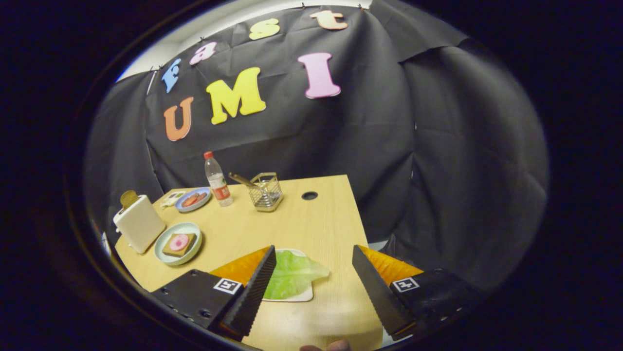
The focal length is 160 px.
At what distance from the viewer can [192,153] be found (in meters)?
0.770

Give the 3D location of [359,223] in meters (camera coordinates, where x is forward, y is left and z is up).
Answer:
(0.355, -0.105, -0.123)

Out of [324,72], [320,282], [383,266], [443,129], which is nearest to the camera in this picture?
[383,266]

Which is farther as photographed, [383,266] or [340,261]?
[340,261]

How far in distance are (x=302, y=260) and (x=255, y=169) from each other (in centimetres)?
67.6

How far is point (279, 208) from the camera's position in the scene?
483mm

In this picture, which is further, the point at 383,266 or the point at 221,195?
the point at 221,195

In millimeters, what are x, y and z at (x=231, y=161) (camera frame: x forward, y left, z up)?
(791, 478, 109)

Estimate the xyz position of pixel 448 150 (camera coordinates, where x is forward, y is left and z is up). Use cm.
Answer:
(40.7, -48.3, 11.7)

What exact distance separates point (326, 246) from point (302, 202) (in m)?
0.224

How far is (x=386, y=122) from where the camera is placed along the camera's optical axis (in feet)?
2.144

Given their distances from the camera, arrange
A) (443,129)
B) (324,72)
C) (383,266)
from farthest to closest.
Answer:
(324,72) → (443,129) → (383,266)

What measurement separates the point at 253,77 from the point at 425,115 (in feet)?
2.783

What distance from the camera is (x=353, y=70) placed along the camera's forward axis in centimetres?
56.5

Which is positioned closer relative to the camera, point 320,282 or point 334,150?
point 320,282

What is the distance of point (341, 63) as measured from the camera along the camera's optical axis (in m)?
0.541

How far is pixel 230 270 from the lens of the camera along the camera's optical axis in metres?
0.082

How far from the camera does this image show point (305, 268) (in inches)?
9.05

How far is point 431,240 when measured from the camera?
0.523 meters

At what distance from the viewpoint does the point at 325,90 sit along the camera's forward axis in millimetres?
614

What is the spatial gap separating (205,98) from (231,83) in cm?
21.5

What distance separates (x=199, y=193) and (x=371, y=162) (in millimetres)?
884

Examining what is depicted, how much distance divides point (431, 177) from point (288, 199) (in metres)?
0.595
